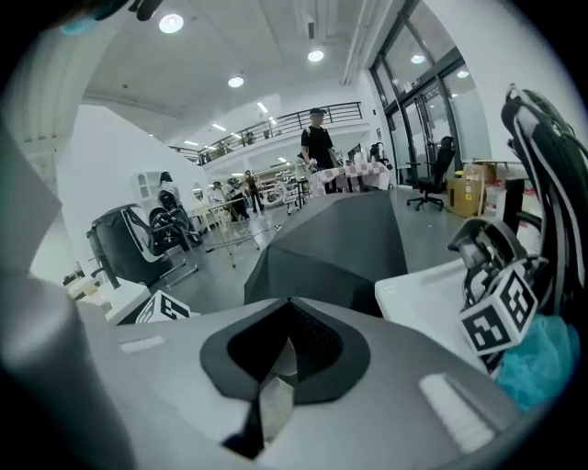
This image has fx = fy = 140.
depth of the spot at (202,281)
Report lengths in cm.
124.4 centimeters

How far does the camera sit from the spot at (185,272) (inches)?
59.6 inches

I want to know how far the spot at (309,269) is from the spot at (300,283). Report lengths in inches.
1.9 inches

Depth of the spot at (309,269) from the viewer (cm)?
38.7 centimeters

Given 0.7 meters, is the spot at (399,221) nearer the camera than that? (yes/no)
no

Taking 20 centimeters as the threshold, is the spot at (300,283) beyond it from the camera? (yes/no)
yes

